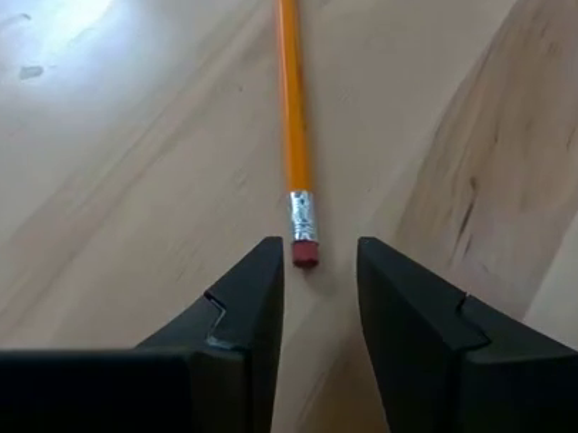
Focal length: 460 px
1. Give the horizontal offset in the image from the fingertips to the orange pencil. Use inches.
left: 0.4 in
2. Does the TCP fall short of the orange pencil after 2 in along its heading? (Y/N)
Y
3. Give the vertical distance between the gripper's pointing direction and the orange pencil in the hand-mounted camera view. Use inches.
up: 2.2 in
